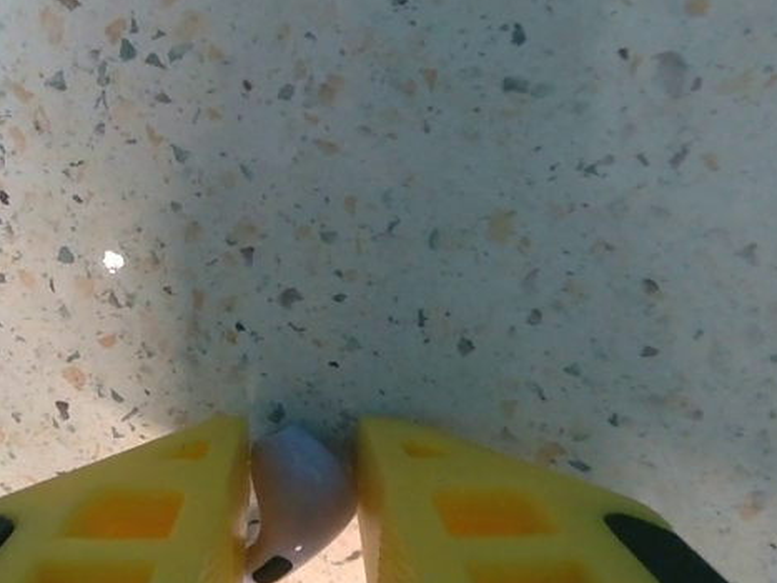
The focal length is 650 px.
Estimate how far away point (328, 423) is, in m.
0.09
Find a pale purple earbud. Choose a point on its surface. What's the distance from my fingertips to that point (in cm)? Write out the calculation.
Where the fingertips would meet: at (303, 448), depth ~ 9.3 cm
Pale purple earbud: at (300, 497), depth ~ 8.5 cm
Ahead = object depth - fingertip depth = 8.5 - 9.3 = -0.8 cm
Right of the fingertips ~ -0.1 cm
Down from the fingertips ~ 0.4 cm
Straight-line distance = sqrt(ahead**2 + right**2 + down**2) = sqrt((-0.8)**2 + (-0.1)**2 + 0.4**2) = 0.9 cm
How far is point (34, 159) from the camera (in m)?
0.10
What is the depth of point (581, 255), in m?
0.08
